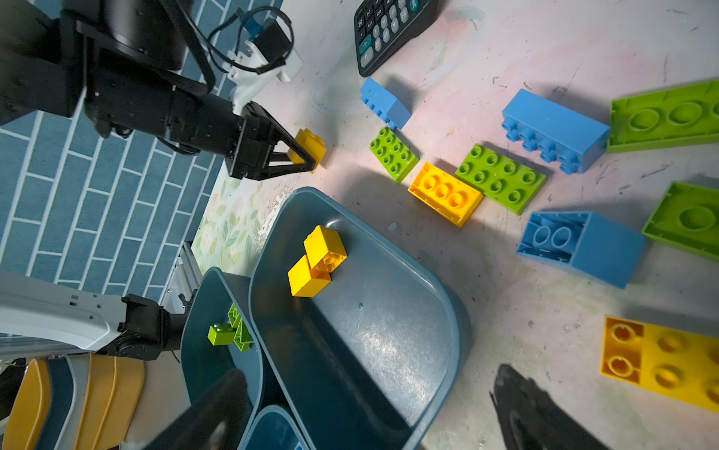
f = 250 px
With the gripper as reference, the yellow plate-like lego @ <635, 363> sits to the right.
Comparing distances from the fingertips to the black calculator and to the small lime green lego @ <395, 156>, the shorter one belongs to the small lime green lego.
Measured along the approach axis, the fingertips are short of the yellow plate-like lego @ <635, 363> by three centimetres.
